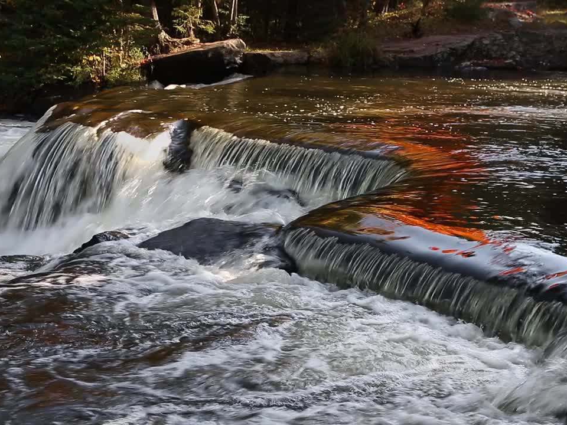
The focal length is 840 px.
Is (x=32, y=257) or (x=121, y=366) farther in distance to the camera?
(x=32, y=257)

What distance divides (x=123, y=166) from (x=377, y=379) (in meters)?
6.50

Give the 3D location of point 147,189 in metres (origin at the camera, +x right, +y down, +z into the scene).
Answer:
(-1.59, -0.27, 9.80)

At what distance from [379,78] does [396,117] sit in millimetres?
8026

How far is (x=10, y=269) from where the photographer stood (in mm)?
7106

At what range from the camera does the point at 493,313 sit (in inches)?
193

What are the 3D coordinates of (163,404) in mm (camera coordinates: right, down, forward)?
(-595, 952, 4150)

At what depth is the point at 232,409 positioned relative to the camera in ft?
13.5

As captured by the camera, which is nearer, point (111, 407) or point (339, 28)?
point (111, 407)

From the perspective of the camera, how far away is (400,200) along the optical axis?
21.7 ft

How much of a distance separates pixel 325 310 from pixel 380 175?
2.89 m

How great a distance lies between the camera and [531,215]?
6.19 metres

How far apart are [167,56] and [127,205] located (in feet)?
35.6

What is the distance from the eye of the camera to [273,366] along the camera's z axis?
4.60 metres

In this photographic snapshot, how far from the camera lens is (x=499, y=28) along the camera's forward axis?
29.4 meters

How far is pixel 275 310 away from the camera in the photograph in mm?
5477

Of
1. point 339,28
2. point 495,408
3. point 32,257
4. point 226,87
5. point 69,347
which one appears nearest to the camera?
point 495,408

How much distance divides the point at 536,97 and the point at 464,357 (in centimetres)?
1104

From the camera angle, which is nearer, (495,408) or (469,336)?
(495,408)

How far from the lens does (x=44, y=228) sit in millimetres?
9892

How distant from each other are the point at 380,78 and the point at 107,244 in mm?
13050

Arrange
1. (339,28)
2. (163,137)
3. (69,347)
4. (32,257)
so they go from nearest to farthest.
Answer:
1. (69,347)
2. (32,257)
3. (163,137)
4. (339,28)

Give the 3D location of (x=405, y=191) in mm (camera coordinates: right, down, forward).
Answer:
(1011, -174, 6929)
